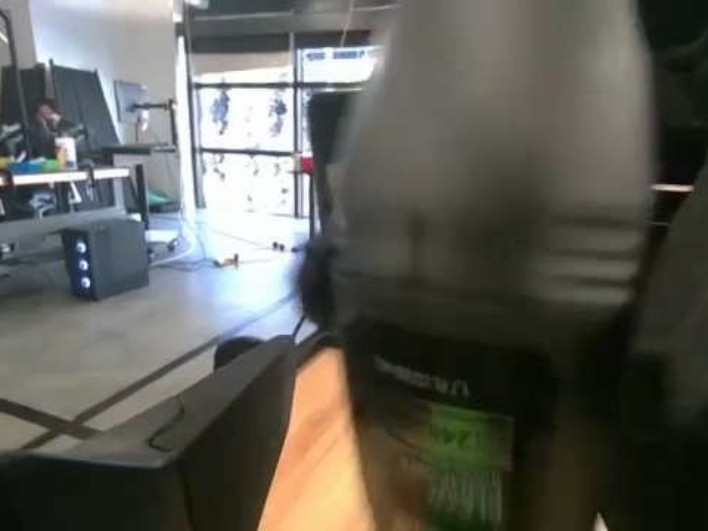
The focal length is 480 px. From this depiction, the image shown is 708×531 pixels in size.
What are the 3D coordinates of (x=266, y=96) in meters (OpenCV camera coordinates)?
(-0.872, -1.696, 4.878)

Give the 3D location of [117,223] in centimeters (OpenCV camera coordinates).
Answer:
(-166.8, -29.7, 349.3)

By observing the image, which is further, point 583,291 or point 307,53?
point 307,53

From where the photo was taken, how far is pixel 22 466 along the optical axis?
1.42 inches

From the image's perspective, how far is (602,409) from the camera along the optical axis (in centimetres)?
5.9

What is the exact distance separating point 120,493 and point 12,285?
4423mm

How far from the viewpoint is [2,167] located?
317.0 cm

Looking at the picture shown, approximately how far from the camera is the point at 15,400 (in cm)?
219.2

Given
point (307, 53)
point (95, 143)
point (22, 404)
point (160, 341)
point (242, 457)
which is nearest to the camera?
point (242, 457)

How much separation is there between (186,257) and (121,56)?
2.007 meters

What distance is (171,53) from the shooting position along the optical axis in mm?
4906

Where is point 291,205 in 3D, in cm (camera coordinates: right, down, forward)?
(-64.4, -62.3, 506.3)

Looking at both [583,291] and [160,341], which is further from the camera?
[160,341]

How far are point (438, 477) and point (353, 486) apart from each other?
0.388 meters

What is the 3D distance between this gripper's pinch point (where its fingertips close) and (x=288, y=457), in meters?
0.396

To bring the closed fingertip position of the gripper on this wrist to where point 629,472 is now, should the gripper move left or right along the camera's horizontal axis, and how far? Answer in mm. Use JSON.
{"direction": "right", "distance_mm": 27}

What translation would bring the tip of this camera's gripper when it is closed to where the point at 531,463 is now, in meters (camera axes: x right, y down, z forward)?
(0.006, 0.007, -0.046)

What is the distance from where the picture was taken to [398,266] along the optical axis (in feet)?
0.208

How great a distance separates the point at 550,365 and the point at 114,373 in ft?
8.825

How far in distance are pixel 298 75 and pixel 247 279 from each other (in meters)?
2.168

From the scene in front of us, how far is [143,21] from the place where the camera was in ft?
15.343

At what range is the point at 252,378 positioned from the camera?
0.081 metres

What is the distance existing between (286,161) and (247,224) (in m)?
0.798

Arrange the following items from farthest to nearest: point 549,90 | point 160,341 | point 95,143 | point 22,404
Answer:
point 95,143 > point 160,341 > point 22,404 > point 549,90

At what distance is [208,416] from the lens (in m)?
0.068

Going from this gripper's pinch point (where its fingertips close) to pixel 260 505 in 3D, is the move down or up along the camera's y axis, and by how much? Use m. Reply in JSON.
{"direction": "down", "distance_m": 0.023}

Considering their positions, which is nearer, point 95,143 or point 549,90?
point 549,90
